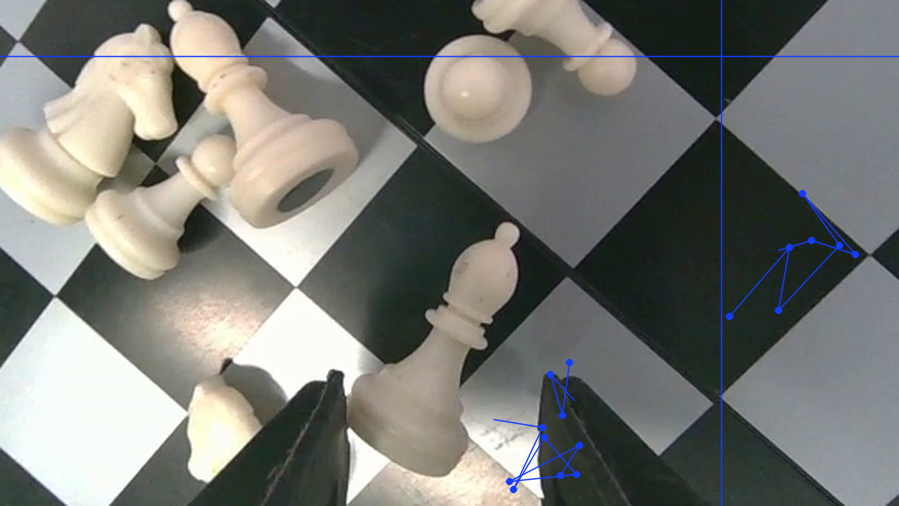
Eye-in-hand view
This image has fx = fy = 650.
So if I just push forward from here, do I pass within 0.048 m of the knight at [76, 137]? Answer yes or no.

no

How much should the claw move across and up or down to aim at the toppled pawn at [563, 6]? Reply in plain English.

About 0.016 m to the right and 0.056 m up.

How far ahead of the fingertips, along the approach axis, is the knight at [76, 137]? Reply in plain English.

Estimated 0.018 m.

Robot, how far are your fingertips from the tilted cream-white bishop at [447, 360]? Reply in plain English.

Around 0.008 m to the tilted cream-white bishop at [447, 360].

